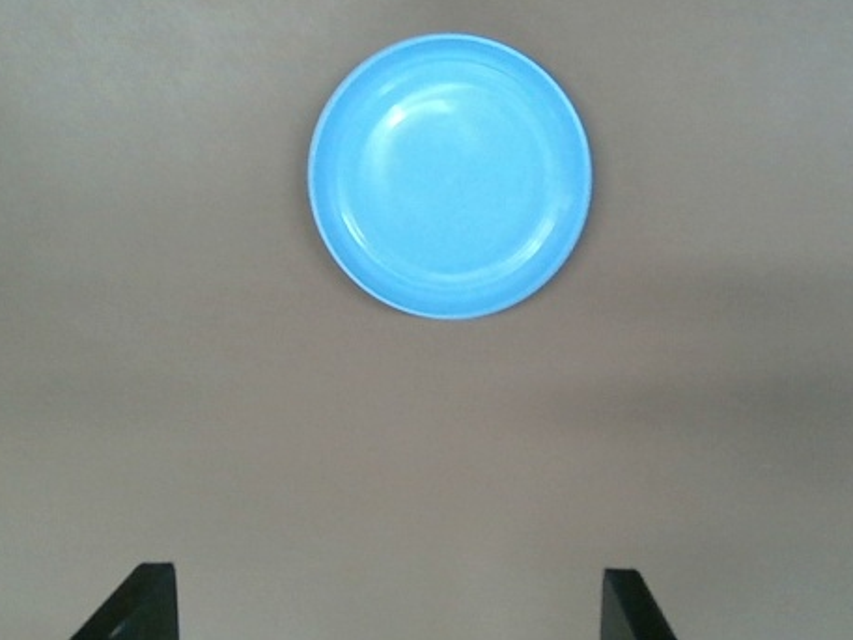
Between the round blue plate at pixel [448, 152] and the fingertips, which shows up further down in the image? In the image, the fingertips appear further down.
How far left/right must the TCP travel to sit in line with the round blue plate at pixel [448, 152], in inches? Roughly 0.7 inches to the right.
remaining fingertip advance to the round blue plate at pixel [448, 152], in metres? Around 0.379 metres to go.
